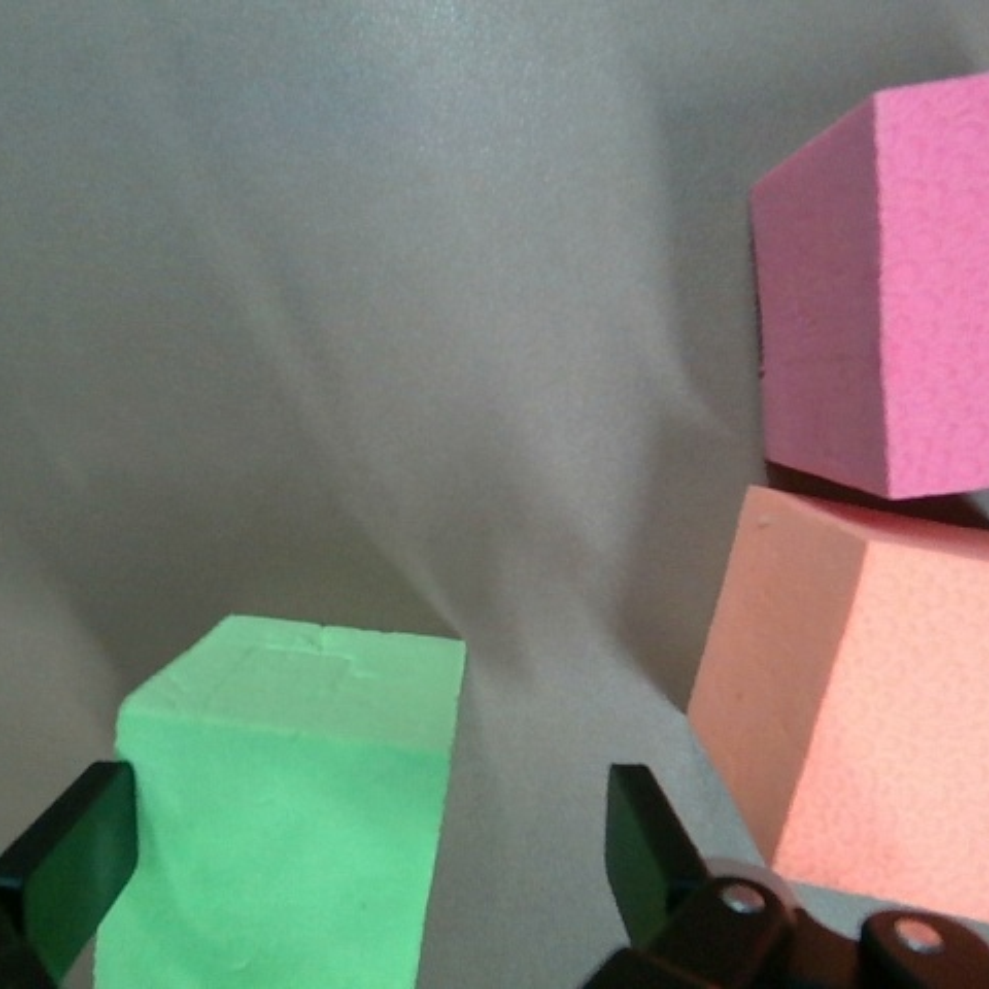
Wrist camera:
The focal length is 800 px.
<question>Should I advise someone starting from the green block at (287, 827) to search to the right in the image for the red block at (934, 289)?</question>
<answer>yes</answer>
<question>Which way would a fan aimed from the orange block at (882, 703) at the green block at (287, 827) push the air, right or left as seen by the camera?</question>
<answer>left</answer>
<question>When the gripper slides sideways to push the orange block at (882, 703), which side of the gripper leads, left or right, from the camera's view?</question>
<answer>right</answer>
